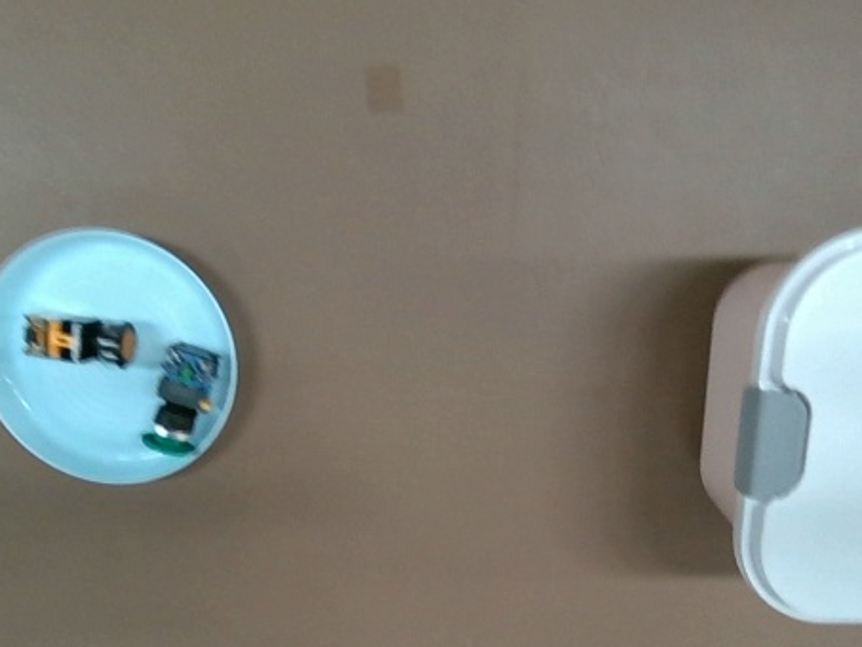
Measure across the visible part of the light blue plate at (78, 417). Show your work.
Real size ≈ 18.4 cm
Opposite edges: (19, 441), (190, 271)
Apparent size = sqrt((190 - 19)^2 + (441 - 271)^2) = 241 px
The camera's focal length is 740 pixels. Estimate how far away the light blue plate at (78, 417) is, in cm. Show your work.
Depth = focal length * real size / apparent size = 740 * 18.4 / 241 = 56.5 cm
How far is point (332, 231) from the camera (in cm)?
53.0
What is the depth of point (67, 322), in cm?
50.5
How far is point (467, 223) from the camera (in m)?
0.53
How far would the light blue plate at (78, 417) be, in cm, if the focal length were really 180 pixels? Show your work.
Depth = focal length * real size / apparent size = 180 * 18.4 / 241 = 13.7 cm
